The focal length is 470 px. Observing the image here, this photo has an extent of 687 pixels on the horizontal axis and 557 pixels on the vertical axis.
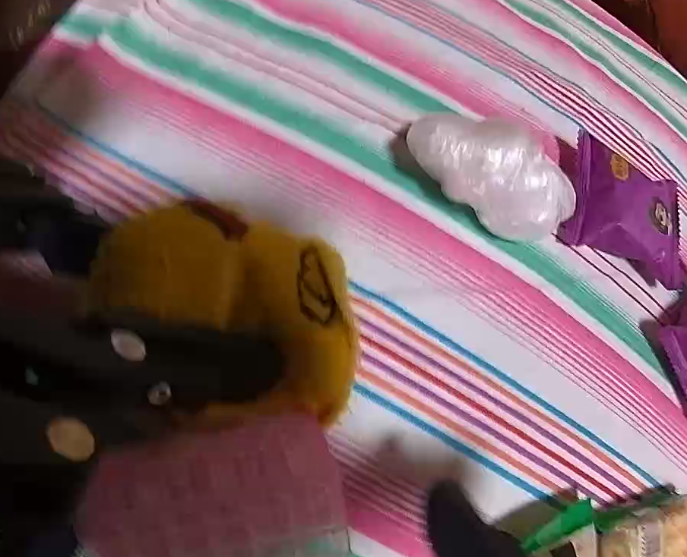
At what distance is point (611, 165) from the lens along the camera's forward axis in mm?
178

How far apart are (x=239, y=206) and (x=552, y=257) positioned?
0.123m

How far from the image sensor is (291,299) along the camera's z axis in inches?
4.65

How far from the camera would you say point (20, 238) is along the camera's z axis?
4.51 inches

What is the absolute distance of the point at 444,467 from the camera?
0.139m

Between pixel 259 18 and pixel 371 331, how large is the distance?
0.156 m

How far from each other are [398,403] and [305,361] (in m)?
0.044

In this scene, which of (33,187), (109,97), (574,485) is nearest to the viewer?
(33,187)

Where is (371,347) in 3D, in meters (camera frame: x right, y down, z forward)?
(0.009, 0.022, 0.149)

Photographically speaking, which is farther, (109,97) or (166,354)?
(109,97)

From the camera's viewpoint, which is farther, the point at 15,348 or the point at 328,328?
the point at 328,328

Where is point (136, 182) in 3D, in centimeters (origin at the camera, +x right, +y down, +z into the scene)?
(-7.3, -3.7, 15.5)

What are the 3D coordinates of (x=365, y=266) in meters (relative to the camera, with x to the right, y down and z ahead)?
(0.007, -0.004, 0.160)

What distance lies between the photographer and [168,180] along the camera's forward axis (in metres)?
0.157

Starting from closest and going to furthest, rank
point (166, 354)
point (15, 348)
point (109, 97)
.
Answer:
1. point (15, 348)
2. point (166, 354)
3. point (109, 97)

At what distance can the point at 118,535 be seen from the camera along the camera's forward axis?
0.252ft

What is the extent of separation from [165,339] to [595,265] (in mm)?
172

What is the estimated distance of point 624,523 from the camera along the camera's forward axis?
0.127 metres

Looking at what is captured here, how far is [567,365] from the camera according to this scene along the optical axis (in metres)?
0.162

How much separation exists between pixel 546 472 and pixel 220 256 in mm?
131

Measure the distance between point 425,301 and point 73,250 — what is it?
11.6 centimetres

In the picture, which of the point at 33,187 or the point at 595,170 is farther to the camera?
the point at 595,170

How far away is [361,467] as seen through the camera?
135 mm
